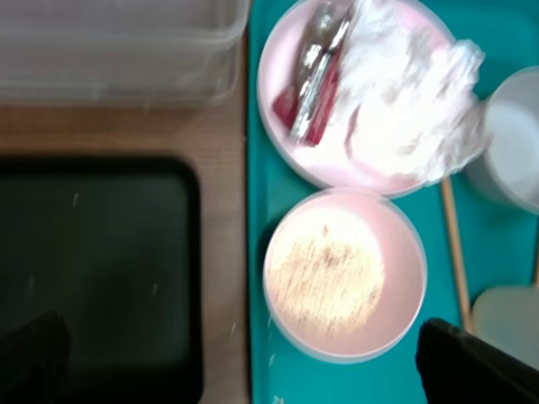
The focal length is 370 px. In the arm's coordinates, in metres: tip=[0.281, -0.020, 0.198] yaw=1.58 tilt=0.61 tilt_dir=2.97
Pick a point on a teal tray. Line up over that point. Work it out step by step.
Teal tray: at (517, 28)
Spot straight below the gripper: (211, 279)
Error right in the picture ~ 0.288 m
Error up in the picture ~ 0.238 m
Picture right, in the arm's axes = (cos(yaw), sin(yaw)) = (cos(1.58), sin(1.58)) = (-0.009, 1.000)
Picture up, in the arm's axes = (-sin(yaw), cos(yaw)) = (-1.000, -0.009)
Move = error right * picture right + error up * picture up = 0.288 * (-0.009, 1.000) + 0.238 * (-1.000, -0.009) = (-0.241, 0.286) m
New position = tip + move = (0.281, -0.020) + (-0.241, 0.286) = (0.040, 0.266) m
Length of the move = sqrt((-0.241)**2 + 0.286**2) = 0.374 m
Lined up to begin with (within 0.02 m)? 0.374 >= 0.02, so no
